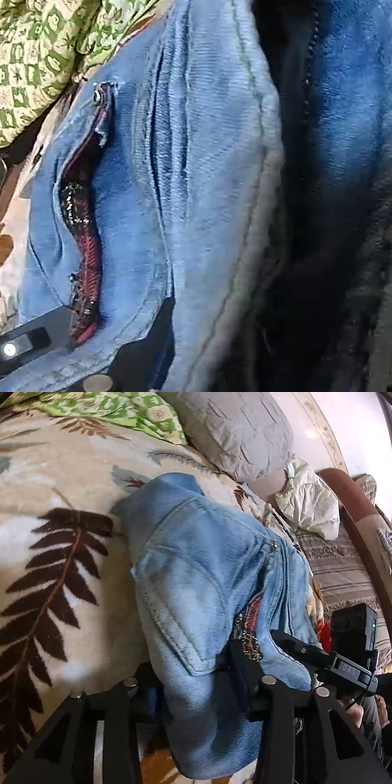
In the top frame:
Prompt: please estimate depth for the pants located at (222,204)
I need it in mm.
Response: Looks like 81 mm.

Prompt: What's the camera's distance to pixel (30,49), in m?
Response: 0.573 m, roughly.

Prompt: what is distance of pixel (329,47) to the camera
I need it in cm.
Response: The camera is 11.4 cm from pixel (329,47).

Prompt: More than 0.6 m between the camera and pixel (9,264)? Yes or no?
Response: No.

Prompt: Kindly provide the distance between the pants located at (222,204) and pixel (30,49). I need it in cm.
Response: Around 61.3 cm, point to point.

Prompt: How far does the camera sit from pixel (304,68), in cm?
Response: Around 11.7 cm.

